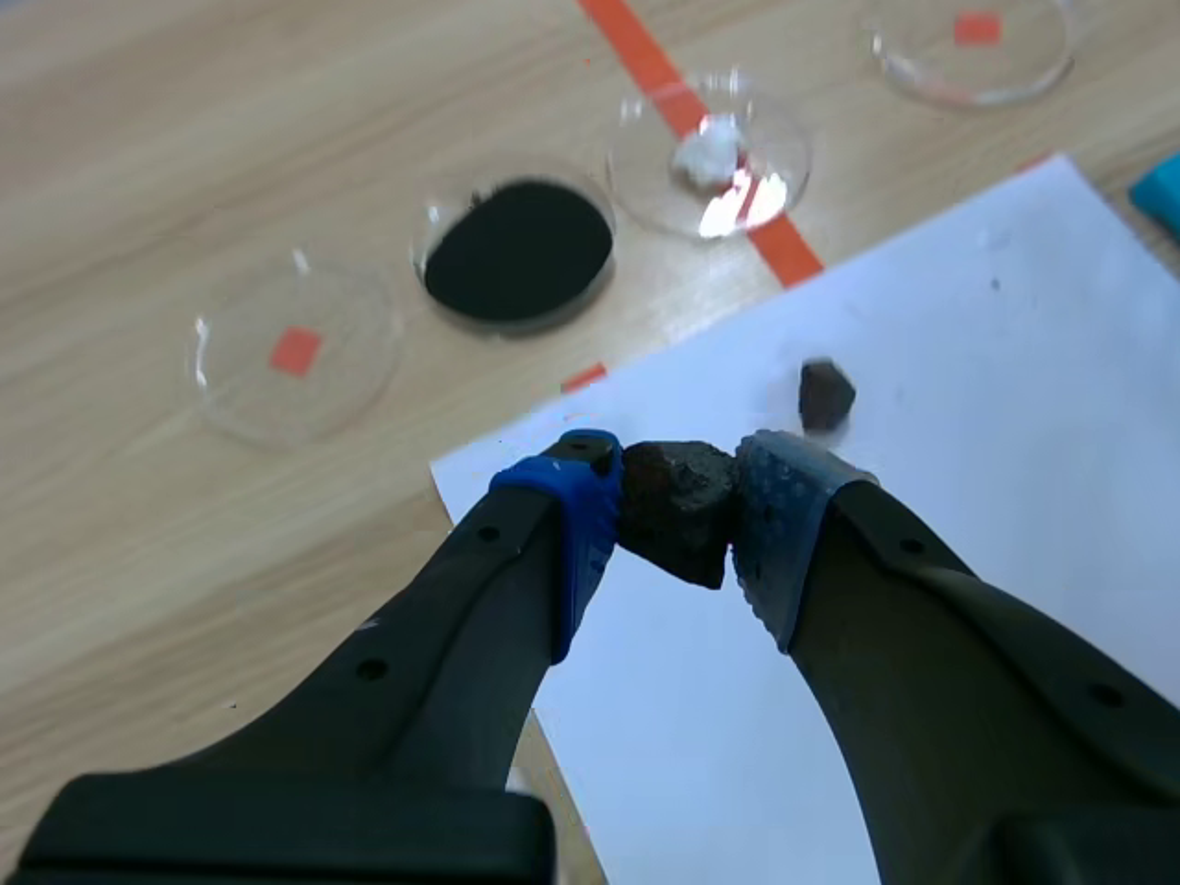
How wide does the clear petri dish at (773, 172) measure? Around 9.0cm.
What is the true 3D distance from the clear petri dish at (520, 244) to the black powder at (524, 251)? Around 0.4cm.
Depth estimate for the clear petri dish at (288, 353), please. Around 30.7cm.
